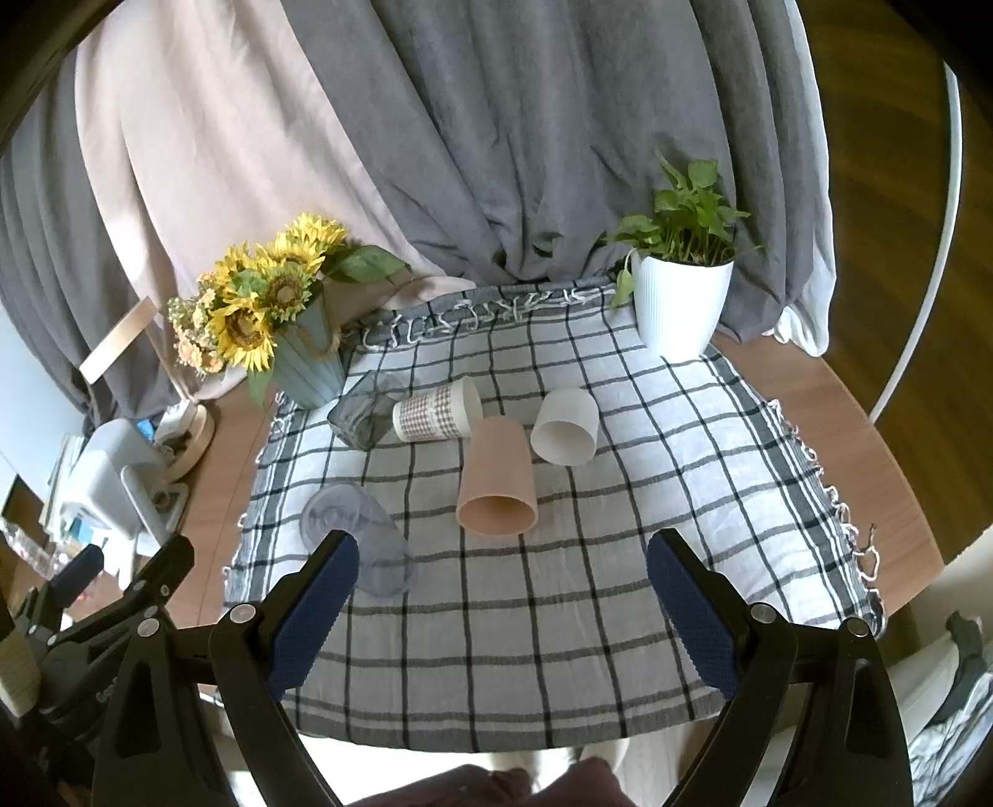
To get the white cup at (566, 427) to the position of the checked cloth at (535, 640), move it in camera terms 4 cm to the left, 18 cm down and 9 cm back.
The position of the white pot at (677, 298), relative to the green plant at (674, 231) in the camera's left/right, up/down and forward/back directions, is 0 cm to the right, 8 cm down and 2 cm forward.
